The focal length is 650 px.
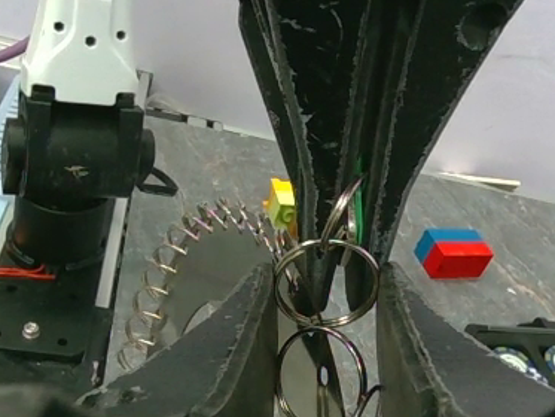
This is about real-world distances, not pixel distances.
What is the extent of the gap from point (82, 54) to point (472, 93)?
0.551m

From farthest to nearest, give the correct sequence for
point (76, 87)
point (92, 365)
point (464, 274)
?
point (464, 274) → point (92, 365) → point (76, 87)

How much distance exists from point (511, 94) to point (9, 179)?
618 mm

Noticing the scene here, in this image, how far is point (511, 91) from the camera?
0.797 m

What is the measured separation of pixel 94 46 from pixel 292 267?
0.940ft

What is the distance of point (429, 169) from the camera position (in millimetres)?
865

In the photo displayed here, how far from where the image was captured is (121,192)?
0.425 meters

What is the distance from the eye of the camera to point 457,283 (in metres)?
0.623

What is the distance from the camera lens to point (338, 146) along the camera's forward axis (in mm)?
121

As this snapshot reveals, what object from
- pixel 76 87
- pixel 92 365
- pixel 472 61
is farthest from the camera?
pixel 92 365

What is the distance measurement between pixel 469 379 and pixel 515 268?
63.8 centimetres

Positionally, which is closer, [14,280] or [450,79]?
[450,79]

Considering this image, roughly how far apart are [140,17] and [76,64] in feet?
1.147

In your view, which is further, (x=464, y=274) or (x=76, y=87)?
(x=464, y=274)

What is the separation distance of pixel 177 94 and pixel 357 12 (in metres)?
0.685

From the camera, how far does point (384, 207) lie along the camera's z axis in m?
0.131

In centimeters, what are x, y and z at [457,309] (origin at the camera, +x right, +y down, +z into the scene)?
(16.9, 9.4, 59.0)

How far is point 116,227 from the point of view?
54.0cm

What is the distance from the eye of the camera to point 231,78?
0.756m

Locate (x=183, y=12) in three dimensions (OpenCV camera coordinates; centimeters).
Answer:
(-10.0, -21.3, 70.7)

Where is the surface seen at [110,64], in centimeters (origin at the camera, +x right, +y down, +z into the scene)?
(-9.8, -8.5, 39.1)

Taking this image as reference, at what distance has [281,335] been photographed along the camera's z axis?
5.33 inches

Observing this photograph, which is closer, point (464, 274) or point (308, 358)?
point (308, 358)
